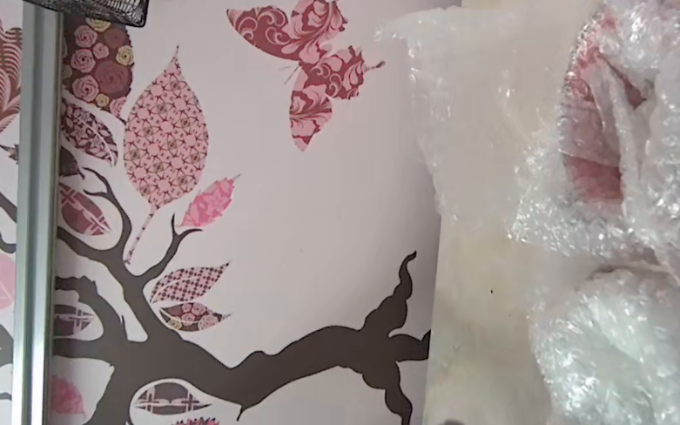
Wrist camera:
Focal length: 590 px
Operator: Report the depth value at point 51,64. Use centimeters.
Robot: 64.8 centimeters
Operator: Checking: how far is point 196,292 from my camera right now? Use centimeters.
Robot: 75.4 centimeters
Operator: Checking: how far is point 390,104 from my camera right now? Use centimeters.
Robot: 73.5 centimeters
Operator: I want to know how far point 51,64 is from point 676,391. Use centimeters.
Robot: 64.7 centimeters
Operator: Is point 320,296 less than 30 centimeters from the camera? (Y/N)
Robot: N
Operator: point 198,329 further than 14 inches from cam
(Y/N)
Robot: Y
